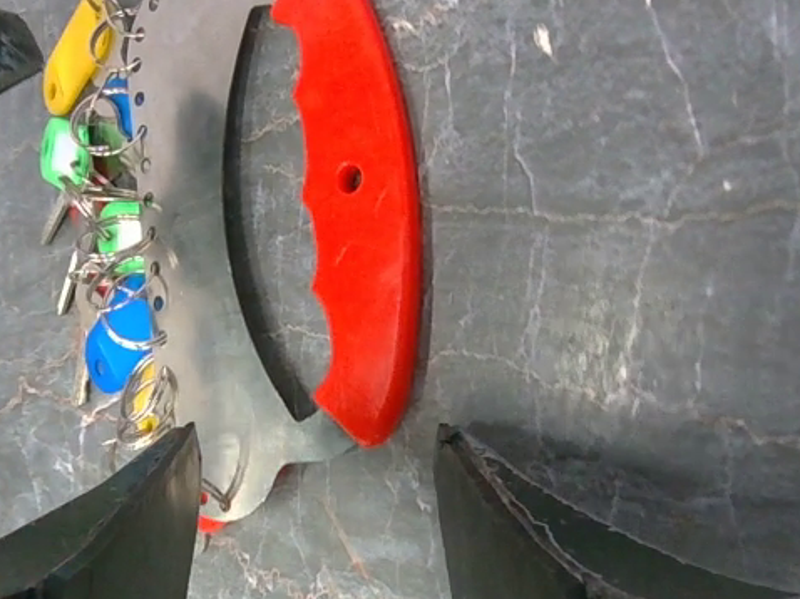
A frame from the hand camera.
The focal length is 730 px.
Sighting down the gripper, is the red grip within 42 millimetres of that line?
Yes.
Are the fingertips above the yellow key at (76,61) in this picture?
No.
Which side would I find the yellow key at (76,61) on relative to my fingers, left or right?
left
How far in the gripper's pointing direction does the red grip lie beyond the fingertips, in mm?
51
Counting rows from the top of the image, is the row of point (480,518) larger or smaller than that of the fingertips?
Larger.
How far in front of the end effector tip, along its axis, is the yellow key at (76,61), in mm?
148
